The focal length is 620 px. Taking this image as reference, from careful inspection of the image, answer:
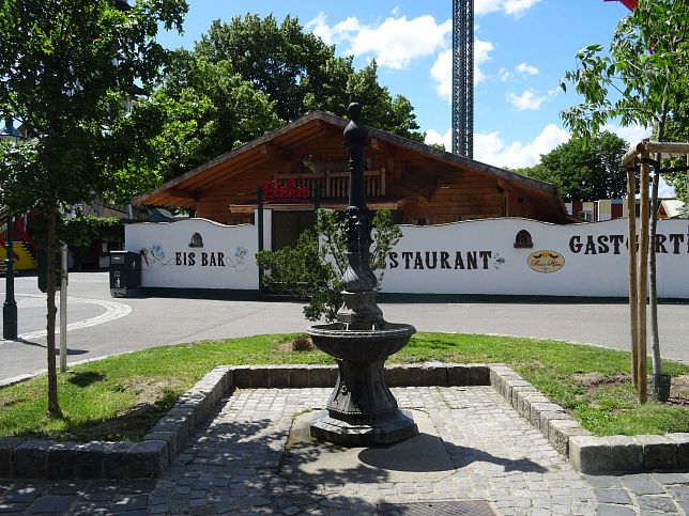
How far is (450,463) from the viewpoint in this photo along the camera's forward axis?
15.8 ft

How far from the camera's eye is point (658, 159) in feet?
20.4

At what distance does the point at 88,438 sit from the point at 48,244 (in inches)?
72.5

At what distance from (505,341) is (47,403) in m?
6.31

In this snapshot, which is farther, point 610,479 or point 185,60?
point 185,60

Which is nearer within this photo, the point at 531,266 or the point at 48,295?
the point at 48,295

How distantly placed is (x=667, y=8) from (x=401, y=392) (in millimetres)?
4758

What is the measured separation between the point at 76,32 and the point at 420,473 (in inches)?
189

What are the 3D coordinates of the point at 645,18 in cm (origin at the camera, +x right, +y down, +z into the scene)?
(290, -231, 595)

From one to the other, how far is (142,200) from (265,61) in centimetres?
1924

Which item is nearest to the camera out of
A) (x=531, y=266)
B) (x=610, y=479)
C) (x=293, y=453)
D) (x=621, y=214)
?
(x=610, y=479)

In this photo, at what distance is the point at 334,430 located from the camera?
538cm

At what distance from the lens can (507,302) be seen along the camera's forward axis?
55.5 feet

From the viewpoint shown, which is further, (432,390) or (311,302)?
(311,302)

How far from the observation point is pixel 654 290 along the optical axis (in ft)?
19.4

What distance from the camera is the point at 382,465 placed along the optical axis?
15.8ft

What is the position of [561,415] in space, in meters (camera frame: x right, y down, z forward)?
(1.85, 1.35, 5.28)

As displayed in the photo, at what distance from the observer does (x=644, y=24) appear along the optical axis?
605cm

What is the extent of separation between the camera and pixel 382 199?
21281 mm

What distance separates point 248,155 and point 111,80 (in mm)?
17308

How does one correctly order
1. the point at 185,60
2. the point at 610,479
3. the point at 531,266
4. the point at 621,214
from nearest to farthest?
the point at 610,479
the point at 185,60
the point at 531,266
the point at 621,214

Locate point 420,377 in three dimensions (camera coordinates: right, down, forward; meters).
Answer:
(0.93, 1.45, 7.48)

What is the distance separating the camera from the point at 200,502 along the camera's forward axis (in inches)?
161
